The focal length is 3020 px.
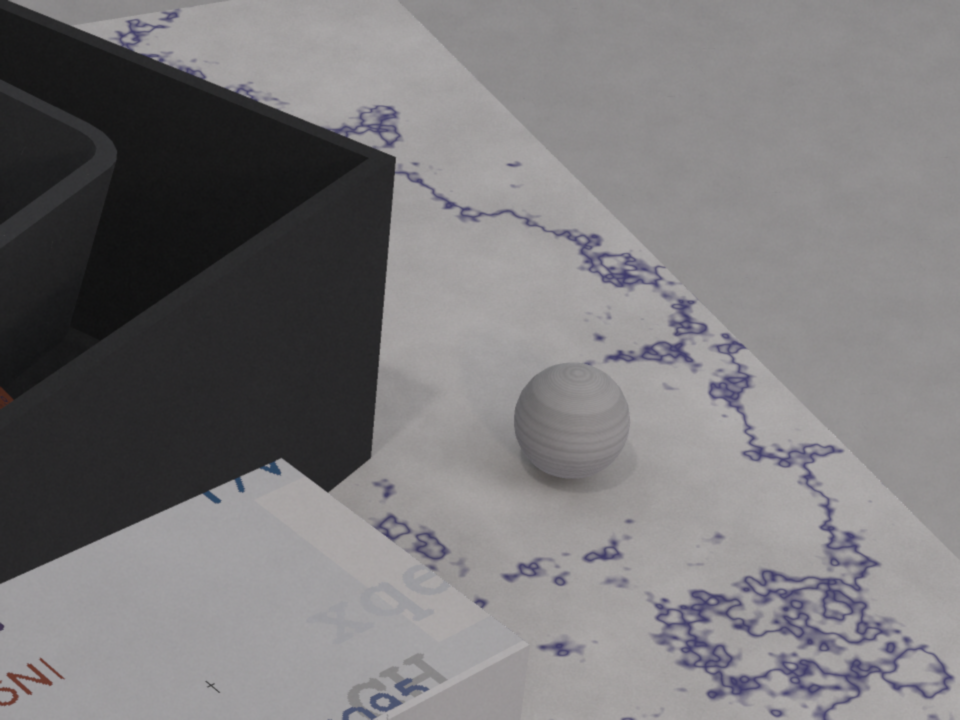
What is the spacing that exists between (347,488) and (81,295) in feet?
0.419

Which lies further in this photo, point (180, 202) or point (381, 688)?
point (180, 202)

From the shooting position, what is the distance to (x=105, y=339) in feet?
2.863

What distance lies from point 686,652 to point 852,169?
1917 millimetres

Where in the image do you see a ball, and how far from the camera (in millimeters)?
(571, 420), 1015 millimeters

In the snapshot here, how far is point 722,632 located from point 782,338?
1627 mm

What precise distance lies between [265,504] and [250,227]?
502 millimetres

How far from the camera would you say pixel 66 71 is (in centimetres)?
103.0

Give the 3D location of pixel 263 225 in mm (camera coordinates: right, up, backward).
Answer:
(-72, 45, -1011)

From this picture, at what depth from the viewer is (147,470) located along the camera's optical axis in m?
0.910

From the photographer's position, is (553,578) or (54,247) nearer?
(54,247)

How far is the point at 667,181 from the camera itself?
2795 millimetres

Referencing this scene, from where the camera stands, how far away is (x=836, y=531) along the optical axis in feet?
3.376

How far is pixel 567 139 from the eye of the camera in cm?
284.4

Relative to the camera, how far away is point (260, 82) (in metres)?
1.253

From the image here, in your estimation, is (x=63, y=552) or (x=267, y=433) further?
(x=267, y=433)

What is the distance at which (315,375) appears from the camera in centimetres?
98.2

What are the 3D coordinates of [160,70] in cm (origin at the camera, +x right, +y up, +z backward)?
(-10.6, 9.6, -100.7)
